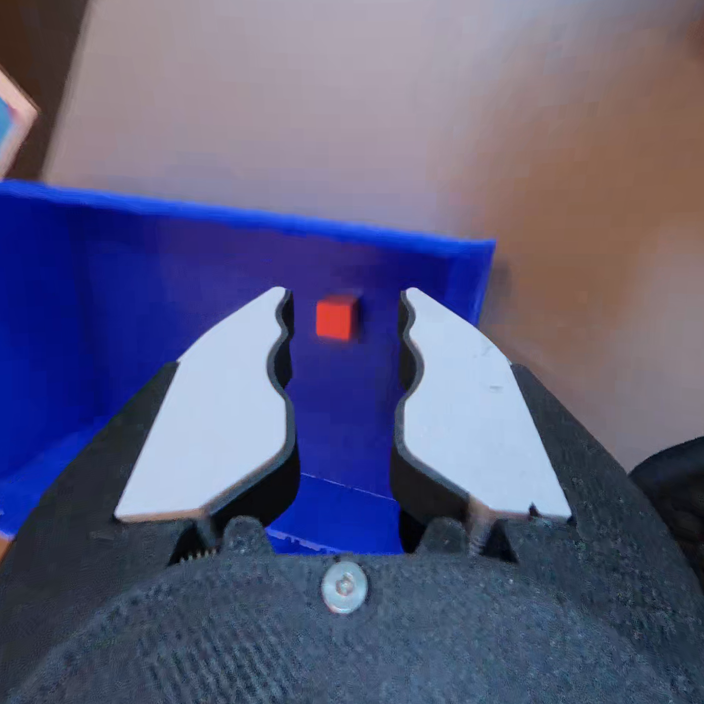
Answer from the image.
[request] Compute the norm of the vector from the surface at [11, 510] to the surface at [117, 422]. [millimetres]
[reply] 264 mm
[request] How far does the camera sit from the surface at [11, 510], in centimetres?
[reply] 25.8 cm
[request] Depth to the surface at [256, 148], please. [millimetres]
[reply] 217 mm
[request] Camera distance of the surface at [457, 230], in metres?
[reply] 0.207 m
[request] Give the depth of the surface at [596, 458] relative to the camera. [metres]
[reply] 0.074 m
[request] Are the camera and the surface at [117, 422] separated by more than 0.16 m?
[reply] No
